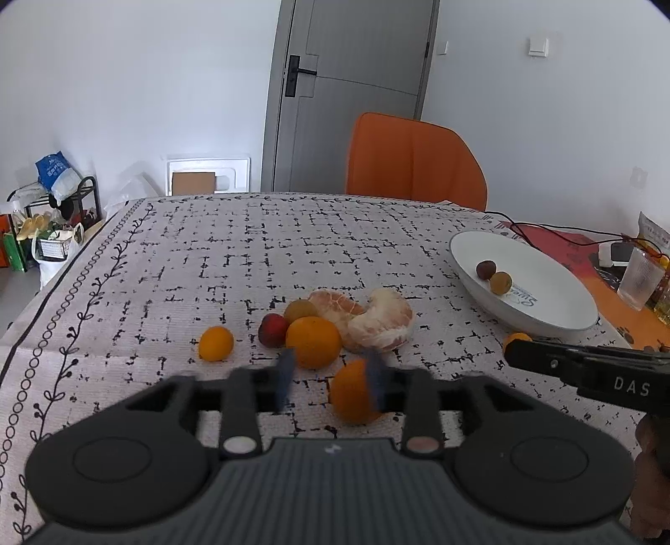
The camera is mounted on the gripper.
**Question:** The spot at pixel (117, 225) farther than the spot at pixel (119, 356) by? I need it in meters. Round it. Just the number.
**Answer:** 0.17

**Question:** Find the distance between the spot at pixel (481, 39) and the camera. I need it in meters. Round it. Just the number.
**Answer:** 1.01

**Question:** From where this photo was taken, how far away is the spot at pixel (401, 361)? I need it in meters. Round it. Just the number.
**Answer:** 0.23

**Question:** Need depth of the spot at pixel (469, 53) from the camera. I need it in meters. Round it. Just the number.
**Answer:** 1.12

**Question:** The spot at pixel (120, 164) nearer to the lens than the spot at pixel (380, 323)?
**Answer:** No.

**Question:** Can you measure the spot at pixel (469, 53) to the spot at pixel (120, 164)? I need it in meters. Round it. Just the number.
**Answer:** 1.92

